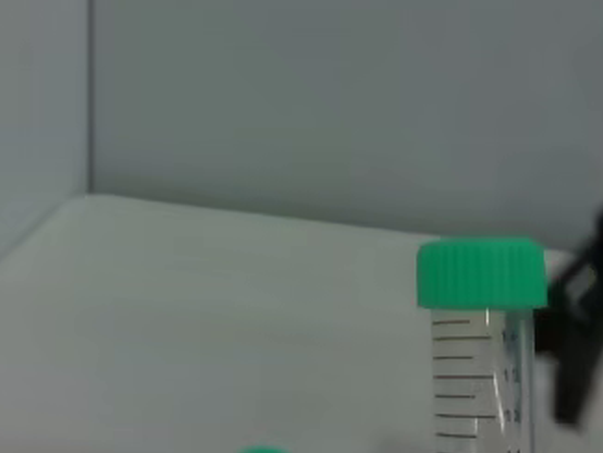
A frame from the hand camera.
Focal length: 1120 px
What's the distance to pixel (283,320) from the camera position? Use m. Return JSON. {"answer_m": 0.678}
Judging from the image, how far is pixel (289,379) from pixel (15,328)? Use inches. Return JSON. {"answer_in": 6.3}
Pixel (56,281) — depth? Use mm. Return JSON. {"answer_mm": 695}
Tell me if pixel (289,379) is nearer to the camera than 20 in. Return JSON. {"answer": false}
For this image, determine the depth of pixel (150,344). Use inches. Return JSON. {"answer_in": 24.9}
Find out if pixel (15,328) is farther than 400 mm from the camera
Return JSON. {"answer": true}
